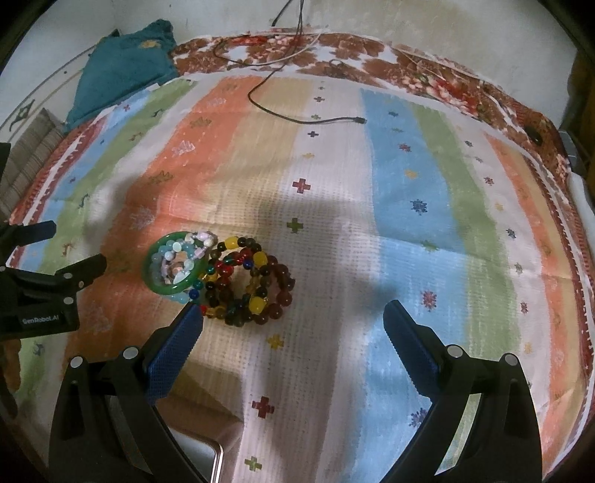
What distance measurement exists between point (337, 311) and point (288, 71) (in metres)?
0.535

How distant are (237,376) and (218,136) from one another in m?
0.310

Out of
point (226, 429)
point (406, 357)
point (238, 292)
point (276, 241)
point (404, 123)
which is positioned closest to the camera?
point (406, 357)

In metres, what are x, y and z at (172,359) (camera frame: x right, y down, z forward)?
(-0.050, 0.047, 0.073)

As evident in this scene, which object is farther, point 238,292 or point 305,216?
point 305,216

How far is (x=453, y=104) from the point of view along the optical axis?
16.90 inches

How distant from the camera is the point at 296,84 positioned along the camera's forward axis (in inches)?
15.40

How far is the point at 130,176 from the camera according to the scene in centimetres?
25.8

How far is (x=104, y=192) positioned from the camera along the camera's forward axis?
24.0cm

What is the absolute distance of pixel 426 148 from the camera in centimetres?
30.6

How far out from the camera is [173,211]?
9.19 inches

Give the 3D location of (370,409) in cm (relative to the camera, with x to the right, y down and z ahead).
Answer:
(6.0, 13.5, 14.3)

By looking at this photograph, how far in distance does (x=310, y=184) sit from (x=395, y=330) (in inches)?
7.54

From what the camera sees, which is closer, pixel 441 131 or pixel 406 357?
pixel 406 357

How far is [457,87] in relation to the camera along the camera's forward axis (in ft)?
1.448

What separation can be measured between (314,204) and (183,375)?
209 millimetres

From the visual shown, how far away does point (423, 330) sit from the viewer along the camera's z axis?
0.260 feet
